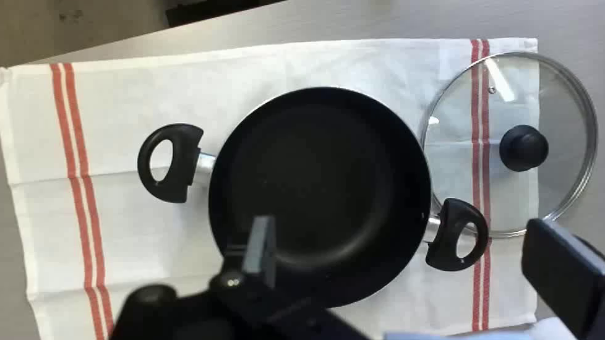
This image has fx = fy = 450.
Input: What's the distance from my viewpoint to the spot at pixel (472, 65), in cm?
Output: Looks like 59.0 cm.
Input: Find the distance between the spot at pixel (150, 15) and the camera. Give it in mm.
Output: Around 1373 mm.
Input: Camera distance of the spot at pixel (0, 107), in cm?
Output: It's about 54.8 cm away.
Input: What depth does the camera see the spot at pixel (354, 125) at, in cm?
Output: 57.0 cm or so.
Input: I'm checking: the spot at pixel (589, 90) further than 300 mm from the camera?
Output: Yep.
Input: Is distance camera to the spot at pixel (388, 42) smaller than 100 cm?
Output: Yep.
